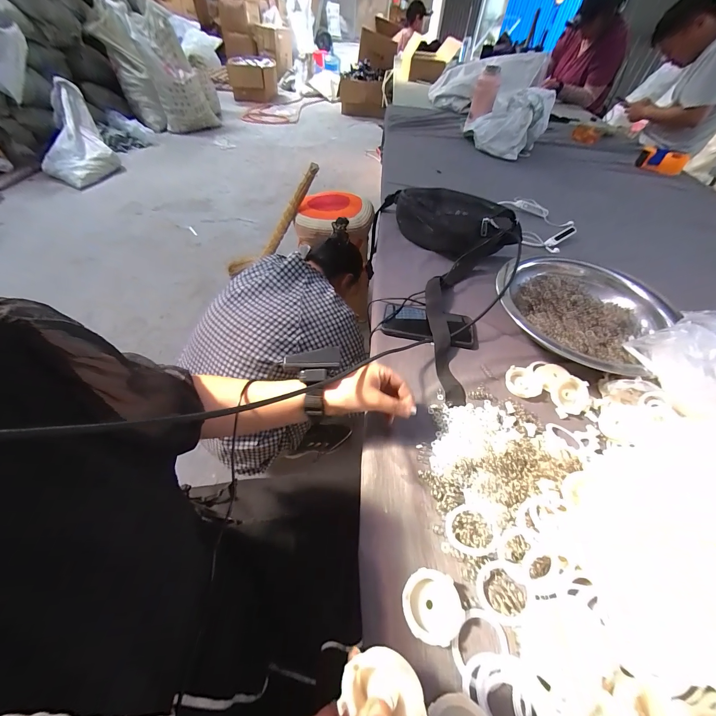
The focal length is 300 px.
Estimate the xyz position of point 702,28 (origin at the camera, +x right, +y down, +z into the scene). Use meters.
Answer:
(1.797, -1.718, 1.567)

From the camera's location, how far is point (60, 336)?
0.198 m

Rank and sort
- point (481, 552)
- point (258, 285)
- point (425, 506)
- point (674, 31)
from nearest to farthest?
point (481, 552) → point (425, 506) → point (258, 285) → point (674, 31)

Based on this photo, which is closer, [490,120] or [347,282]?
[347,282]

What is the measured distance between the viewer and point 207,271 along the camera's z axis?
69.08 inches

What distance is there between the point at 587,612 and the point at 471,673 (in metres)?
0.124

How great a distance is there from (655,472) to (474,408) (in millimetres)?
216

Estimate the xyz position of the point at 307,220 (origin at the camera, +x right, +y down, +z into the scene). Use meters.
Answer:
(-0.196, -0.536, 1.171)

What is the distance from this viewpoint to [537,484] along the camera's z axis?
14.55 inches

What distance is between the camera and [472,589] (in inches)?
12.06

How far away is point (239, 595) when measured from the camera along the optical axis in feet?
1.183

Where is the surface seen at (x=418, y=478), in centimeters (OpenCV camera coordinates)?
(7.7, 15.5, 38.4)

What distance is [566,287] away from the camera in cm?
60.0

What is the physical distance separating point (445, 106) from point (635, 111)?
1.168m

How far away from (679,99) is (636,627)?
243.7cm

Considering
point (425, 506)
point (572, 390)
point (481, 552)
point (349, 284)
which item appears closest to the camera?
point (481, 552)

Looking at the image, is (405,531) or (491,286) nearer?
(405,531)

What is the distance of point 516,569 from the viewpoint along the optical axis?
31.0cm

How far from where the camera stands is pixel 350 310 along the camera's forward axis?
78.7cm

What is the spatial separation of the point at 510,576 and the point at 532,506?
75mm

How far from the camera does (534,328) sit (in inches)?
20.58

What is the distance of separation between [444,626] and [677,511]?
0.962 feet
